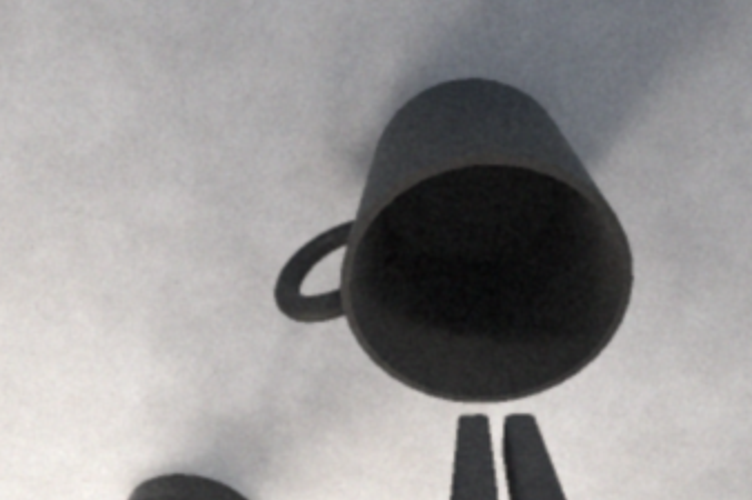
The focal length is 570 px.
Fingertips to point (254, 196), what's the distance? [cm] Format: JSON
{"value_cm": 19.4}
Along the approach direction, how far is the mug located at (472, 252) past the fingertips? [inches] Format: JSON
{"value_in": 6.4}
